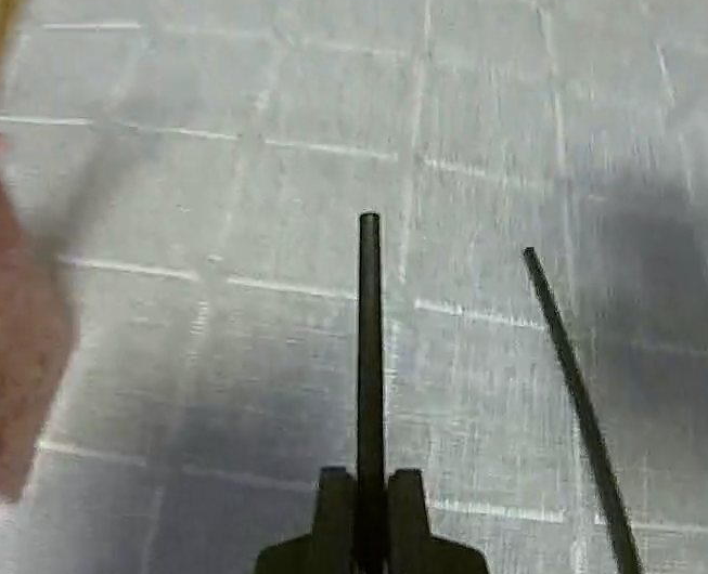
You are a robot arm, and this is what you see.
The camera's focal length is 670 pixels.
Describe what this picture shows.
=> Dark, thin gripper parts reach over a grey cloth with a pattern of pale lines, with part of someone's skin showing at the left edge.
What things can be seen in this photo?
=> Grey checked cloth, dark gripper parts, some skin
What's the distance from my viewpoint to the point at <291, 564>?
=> 9.1 centimeters
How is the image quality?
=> The image is somewhat soft and grainy, with patches of shadow across the cloth.
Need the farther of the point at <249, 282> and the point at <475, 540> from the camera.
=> the point at <249, 282>
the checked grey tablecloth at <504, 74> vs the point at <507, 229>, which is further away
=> the checked grey tablecloth at <504, 74>
